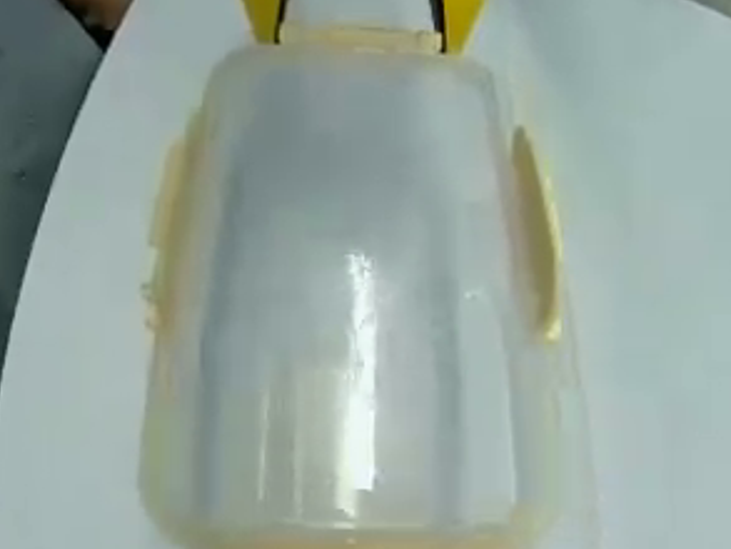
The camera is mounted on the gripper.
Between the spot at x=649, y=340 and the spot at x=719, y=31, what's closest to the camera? spot at x=649, y=340
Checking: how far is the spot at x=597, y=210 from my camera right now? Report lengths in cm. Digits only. 28.6
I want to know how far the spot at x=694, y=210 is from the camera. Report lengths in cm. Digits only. 30.0
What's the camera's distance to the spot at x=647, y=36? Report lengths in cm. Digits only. 40.1
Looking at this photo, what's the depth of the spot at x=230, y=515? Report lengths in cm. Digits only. 15.6
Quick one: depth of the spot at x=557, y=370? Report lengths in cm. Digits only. 23.5
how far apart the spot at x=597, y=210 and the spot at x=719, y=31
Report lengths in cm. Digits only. 39.7
